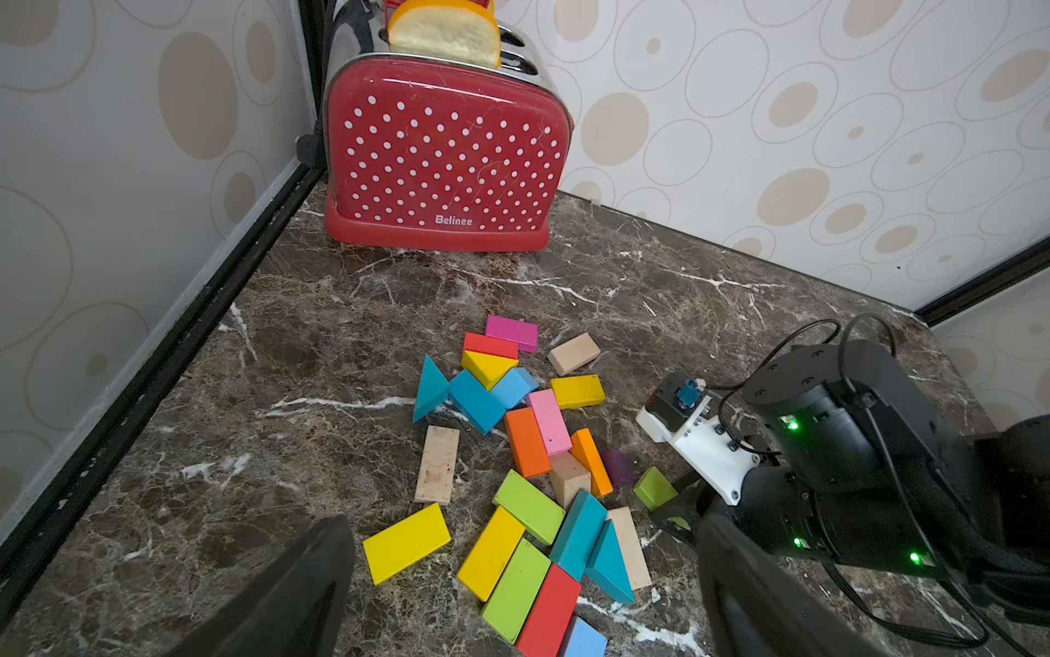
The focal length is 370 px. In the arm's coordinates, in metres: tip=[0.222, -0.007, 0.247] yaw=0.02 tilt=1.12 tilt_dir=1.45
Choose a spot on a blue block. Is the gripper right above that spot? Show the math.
Blue block: at (581, 528)
Spot straight below the gripper: (437, 587)
Offset right in the image: about 0.117 m
Offset up in the image: about 0.040 m
Image right, in the arm's axes = (cos(yaw), sin(yaw)) = (cos(0.02), sin(0.02)) = (1.000, 0.020)
Image up, in the arm's axes = (-sin(yaw), cos(yaw)) = (-0.020, 1.000)
Move = offset right * image right + offset up * image up = 0.117 * (1.000, 0.020) + 0.040 * (-0.020, 1.000) = (0.116, 0.042) m
Target = tip + move = (0.222, -0.007) + (0.116, 0.042) = (0.338, 0.035) m
Length of the move = sqrt(0.116^2 + 0.042^2) = 0.123 m
Lined up (within 0.02 m)? 0.123 >= 0.02, so no
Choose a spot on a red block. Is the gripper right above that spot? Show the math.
Red block: at (544, 628)
Spot straight below the gripper: (437, 587)
Offset right in the image: about 0.083 m
Offset up in the image: about -0.025 m
Image right, in the arm's axes = (cos(yaw), sin(yaw)) = (cos(0.02), sin(0.02)) = (1.000, 0.020)
Image up, in the arm's axes = (-sin(yaw), cos(yaw)) = (-0.020, 1.000)
Move = offset right * image right + offset up * image up = 0.083 * (1.000, 0.020) + (-0.025) * (-0.020, 1.000) = (0.084, -0.023) m
Target = tip + move = (0.222, -0.007) + (0.084, -0.023) = (0.306, -0.030) m
Length of the move = sqrt(0.084^2 + (-0.023)^2) = 0.087 m
Lined up (within 0.02 m)? 0.087 >= 0.02, so no
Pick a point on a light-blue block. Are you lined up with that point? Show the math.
Light-blue block: at (607, 569)
Spot straight below the gripper: (437, 587)
Offset right in the image: about 0.133 m
Offset up in the image: about 0.011 m
Image right, in the arm's axes = (cos(yaw), sin(yaw)) = (cos(0.02), sin(0.02)) = (1.000, 0.020)
Image up, in the arm's axes = (-sin(yaw), cos(yaw)) = (-0.020, 1.000)
Move = offset right * image right + offset up * image up = 0.133 * (1.000, 0.020) + 0.011 * (-0.020, 1.000) = (0.133, 0.014) m
Target = tip + move = (0.222, -0.007) + (0.133, 0.014) = (0.355, 0.007) m
Length of the move = sqrt(0.133^2 + 0.014^2) = 0.134 m
Lined up (within 0.02 m)? 0.134 >= 0.02, so no
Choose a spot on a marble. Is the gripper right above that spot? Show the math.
Marble: at (282, 439)
Spot straight below the gripper: (437, 587)
Offset right in the image: about -0.142 m
Offset up in the image: about 0.097 m
Image right, in the arm's axes = (cos(yaw), sin(yaw)) = (cos(0.02), sin(0.02)) = (1.000, 0.020)
Image up, in the arm's axes = (-sin(yaw), cos(yaw)) = (-0.020, 1.000)
Move = offset right * image right + offset up * image up = -0.142 * (1.000, 0.020) + 0.097 * (-0.020, 1.000) = (-0.144, 0.094) m
Target = tip + move = (0.222, -0.007) + (-0.144, 0.094) = (0.078, 0.087) m
Length of the move = sqrt((-0.144)^2 + 0.094^2) = 0.172 m
Lined up (within 0.02 m)? 0.172 >= 0.02, so no
